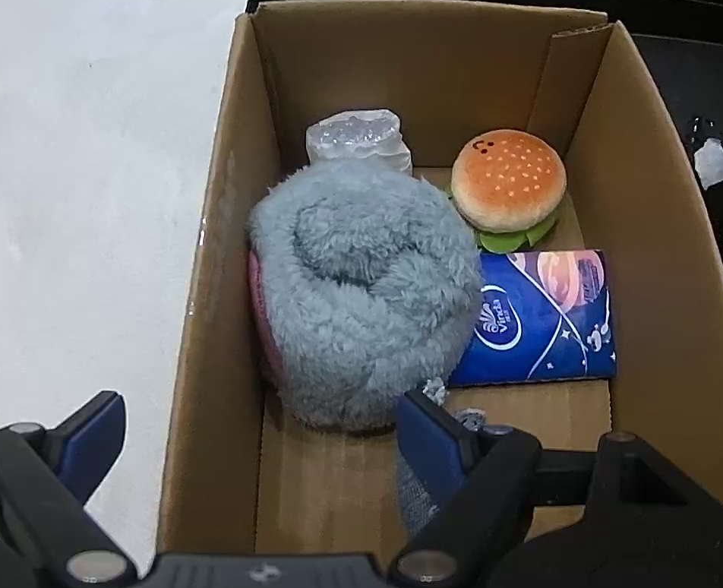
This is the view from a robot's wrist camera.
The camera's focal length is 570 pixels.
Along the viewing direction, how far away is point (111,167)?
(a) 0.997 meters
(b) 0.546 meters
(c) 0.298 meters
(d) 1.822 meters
c
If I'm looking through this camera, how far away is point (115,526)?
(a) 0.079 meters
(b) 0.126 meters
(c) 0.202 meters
c
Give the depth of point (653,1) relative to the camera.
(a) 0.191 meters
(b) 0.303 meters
b
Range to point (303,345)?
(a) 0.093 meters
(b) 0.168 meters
b
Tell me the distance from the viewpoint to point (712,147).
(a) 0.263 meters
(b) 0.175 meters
a
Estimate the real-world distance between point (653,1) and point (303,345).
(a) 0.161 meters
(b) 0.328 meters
b
